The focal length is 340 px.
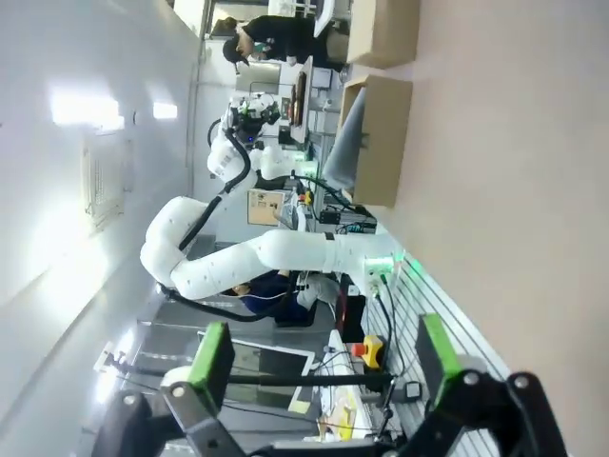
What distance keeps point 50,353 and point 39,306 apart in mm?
427

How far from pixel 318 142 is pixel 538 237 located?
2.362m

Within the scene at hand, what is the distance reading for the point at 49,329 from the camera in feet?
6.366

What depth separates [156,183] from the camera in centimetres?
397.3

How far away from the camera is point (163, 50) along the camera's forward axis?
3.565m

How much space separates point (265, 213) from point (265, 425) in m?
2.139

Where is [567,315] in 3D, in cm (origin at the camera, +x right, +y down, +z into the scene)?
(22.2, 6.8, 22.3)

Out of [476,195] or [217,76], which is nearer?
[476,195]

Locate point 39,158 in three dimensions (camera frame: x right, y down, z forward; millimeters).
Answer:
(-1762, -506, 1753)

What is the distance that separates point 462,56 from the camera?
393mm

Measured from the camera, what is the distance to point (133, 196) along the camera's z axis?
3370mm

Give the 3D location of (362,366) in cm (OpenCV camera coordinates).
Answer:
(17.5, 40.0, 98.2)

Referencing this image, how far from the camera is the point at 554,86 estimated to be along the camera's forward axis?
238 mm

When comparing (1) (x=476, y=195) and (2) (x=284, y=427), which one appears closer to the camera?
(1) (x=476, y=195)

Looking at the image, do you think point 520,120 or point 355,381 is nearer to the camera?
point 520,120

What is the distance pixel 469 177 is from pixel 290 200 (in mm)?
3069

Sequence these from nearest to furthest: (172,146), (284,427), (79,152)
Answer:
(79,152)
(284,427)
(172,146)

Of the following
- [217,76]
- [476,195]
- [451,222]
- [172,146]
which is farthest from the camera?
[217,76]

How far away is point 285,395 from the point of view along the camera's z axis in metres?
1.222

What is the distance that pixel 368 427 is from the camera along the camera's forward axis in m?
0.777

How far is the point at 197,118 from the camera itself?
5223 mm

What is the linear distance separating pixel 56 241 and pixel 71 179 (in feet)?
1.609

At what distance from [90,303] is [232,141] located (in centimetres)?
248.0
